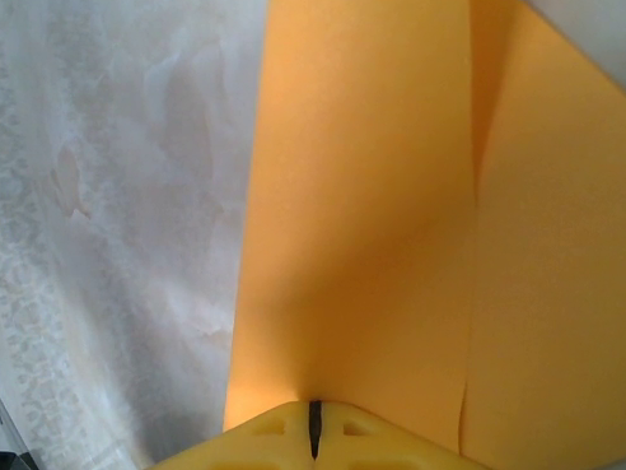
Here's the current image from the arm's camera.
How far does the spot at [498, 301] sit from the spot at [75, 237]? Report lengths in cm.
18.4

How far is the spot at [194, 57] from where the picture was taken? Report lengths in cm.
10.4

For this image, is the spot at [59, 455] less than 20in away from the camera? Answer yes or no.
yes

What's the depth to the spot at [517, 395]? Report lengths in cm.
6.1

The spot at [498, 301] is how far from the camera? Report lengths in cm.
6.1

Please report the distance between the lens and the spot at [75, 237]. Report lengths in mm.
201

